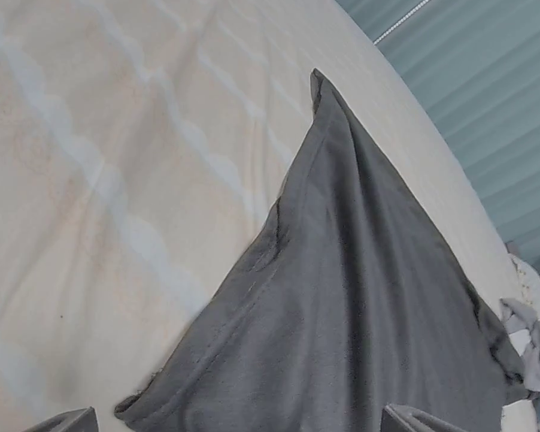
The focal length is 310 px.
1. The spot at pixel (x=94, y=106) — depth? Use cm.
14
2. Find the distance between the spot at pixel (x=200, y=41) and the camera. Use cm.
24
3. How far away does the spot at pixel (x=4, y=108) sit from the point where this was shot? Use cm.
11
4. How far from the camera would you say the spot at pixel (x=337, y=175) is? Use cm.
27
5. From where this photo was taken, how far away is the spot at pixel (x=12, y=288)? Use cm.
8
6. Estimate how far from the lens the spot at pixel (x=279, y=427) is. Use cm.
12
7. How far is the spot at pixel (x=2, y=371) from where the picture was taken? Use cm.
7
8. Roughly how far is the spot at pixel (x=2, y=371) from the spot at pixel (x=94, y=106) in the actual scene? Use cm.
13
